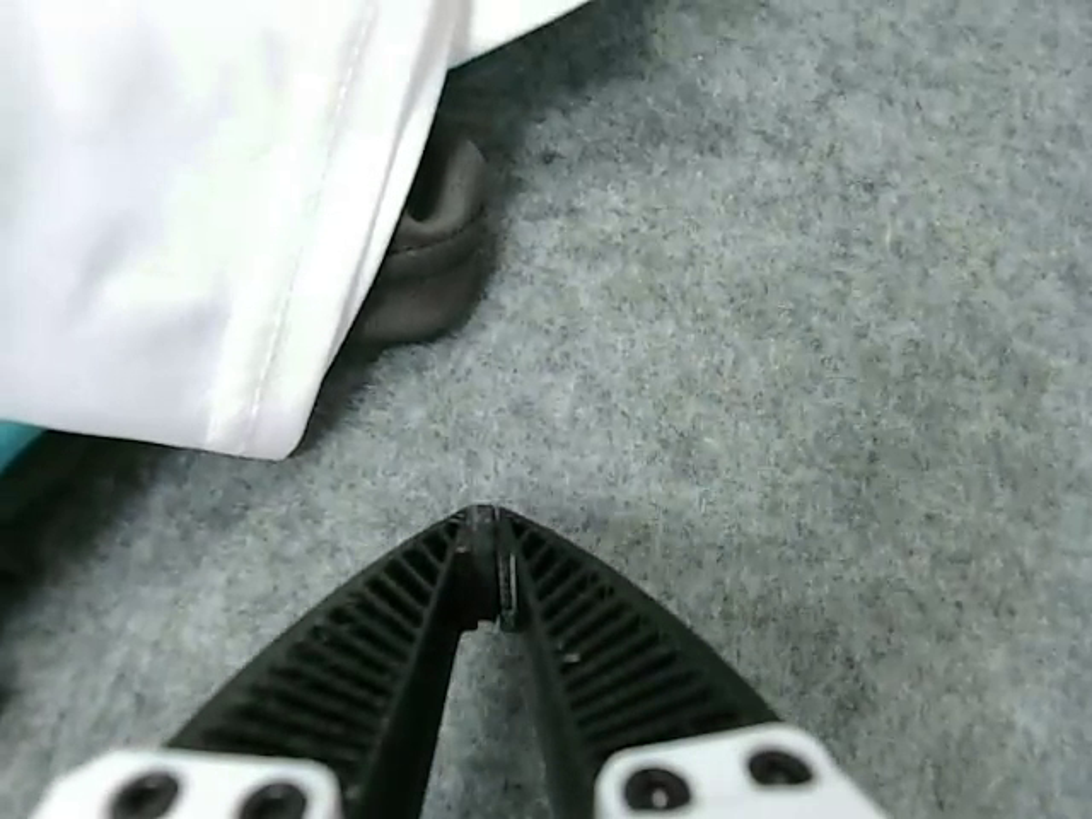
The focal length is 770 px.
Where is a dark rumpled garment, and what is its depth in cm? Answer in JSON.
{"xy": [429, 256], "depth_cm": 14.6}
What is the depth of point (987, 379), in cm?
15.9
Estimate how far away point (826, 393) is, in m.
0.16
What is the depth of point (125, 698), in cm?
14.0
